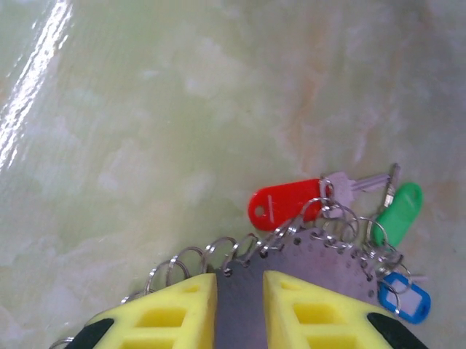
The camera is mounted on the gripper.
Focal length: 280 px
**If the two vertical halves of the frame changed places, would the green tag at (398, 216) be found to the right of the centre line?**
no

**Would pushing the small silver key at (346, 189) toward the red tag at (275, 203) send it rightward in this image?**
no

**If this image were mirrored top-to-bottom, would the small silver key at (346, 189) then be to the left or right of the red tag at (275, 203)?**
right

